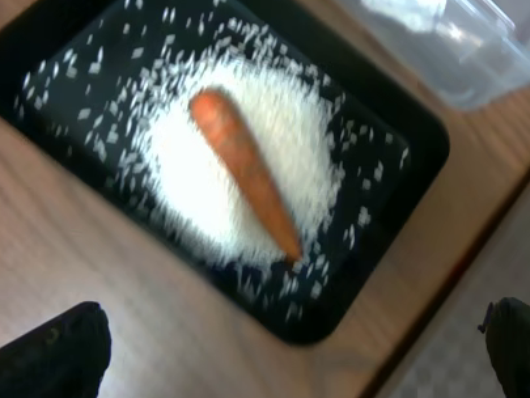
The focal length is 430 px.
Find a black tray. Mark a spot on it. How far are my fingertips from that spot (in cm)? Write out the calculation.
Where the fingertips would meet: pixel (290, 322), depth ~ 9.5 cm
Black tray: pixel (51, 26), depth ~ 28.4 cm
Ahead = object depth - fingertip depth = 28.4 - 9.5 = 18.9 cm
Right of the fingertips ~ -16.3 cm
Down from the fingertips ~ -13.2 cm
Total distance = sqrt(ahead**2 + right**2 + down**2) = sqrt(18.9**2 + (-16.3)**2 + (-13.2)**2) = 28.2 cm
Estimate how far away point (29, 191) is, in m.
0.27
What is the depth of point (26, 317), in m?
0.26
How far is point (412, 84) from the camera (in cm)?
35.0
